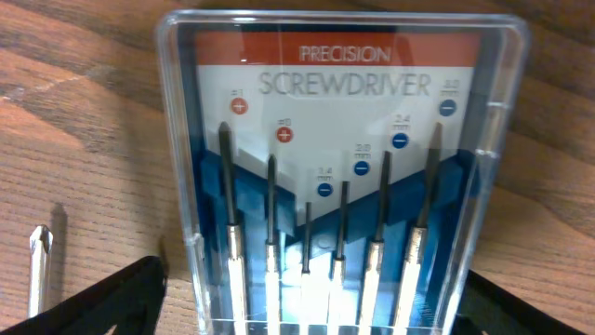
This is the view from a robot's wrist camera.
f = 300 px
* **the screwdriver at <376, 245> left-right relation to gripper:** right
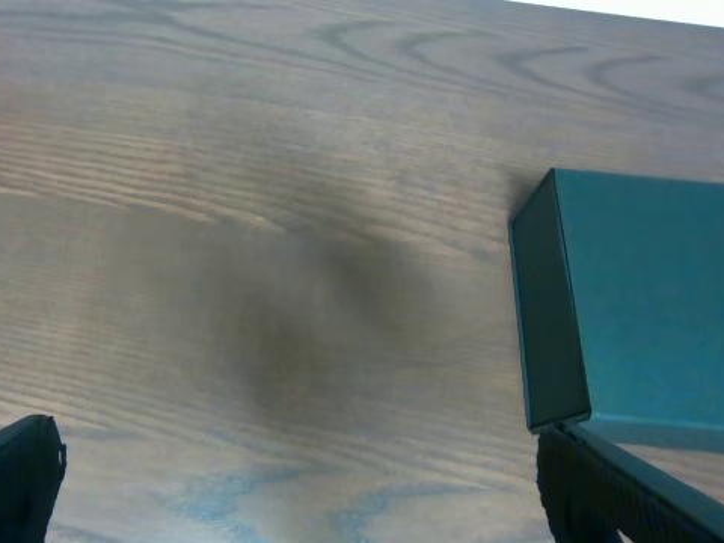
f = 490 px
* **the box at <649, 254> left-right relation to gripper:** right
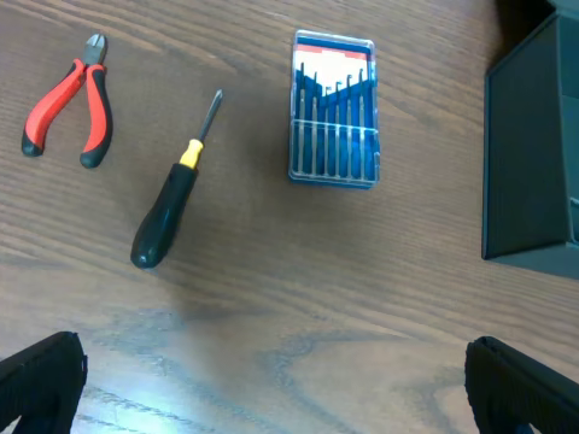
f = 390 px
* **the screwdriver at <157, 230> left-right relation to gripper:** left
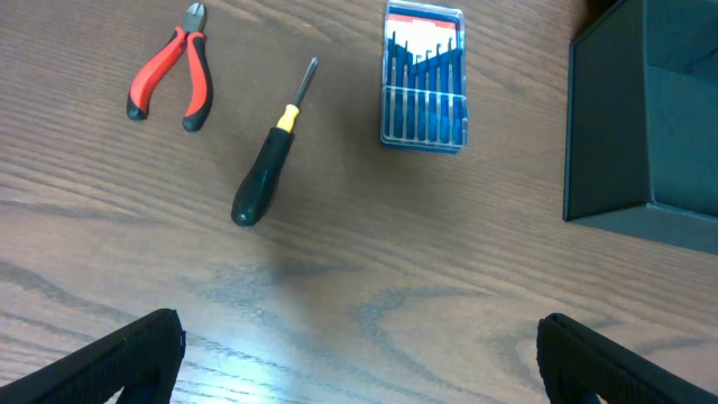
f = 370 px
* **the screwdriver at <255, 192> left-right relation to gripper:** left
